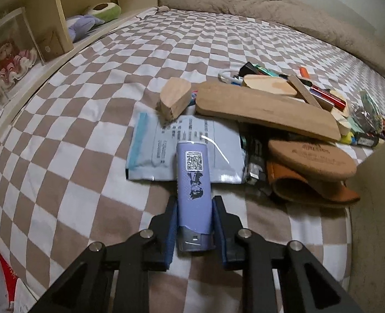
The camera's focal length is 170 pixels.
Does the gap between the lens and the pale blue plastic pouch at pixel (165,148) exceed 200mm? No.
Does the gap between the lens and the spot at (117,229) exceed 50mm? Yes.
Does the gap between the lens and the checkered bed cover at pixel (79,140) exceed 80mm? Yes.
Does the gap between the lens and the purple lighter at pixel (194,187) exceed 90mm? Yes.
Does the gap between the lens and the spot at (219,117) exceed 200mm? No.
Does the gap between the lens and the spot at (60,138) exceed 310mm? No.
